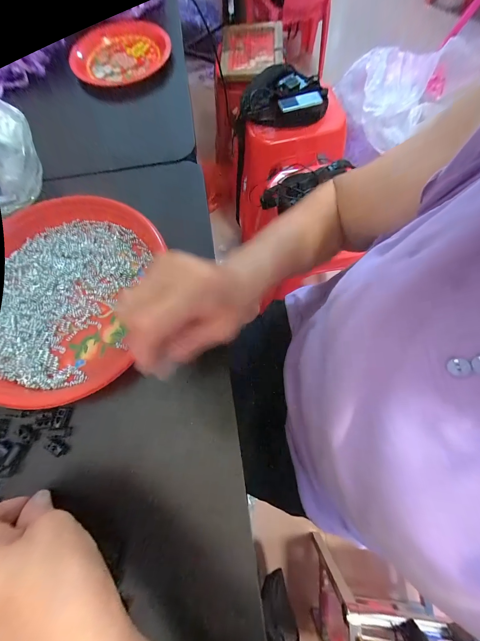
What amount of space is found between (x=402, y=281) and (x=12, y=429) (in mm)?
371

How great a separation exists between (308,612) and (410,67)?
215.9cm

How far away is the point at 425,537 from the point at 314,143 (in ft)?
3.270

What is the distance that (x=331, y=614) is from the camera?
789 millimetres

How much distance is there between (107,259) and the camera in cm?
28.1

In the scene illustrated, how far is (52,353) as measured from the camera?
25.3cm

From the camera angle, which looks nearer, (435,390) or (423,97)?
(435,390)

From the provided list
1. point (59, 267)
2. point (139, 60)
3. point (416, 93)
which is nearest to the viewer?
point (59, 267)

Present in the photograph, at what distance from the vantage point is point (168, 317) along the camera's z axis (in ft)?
0.512

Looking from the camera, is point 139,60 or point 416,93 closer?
point 139,60

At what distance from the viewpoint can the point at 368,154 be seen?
1.203 m

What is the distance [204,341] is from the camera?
178 millimetres

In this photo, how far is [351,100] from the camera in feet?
3.954

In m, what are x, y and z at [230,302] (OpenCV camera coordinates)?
(-0.008, -0.014, 0.177)

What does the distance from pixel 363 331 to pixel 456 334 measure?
0.058m

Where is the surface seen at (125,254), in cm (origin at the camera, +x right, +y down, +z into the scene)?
(-14.0, -8.0, 28.7)

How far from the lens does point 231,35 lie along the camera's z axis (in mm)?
827

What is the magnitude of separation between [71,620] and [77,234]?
13.20 inches

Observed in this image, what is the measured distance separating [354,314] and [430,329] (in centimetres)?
5.2

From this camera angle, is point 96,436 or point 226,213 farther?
point 226,213

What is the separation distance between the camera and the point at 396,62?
3.356ft

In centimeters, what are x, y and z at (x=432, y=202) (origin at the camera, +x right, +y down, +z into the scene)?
(14.8, -9.1, 18.3)

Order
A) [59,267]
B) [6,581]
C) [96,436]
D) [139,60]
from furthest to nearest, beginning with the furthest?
[139,60] > [59,267] > [96,436] > [6,581]
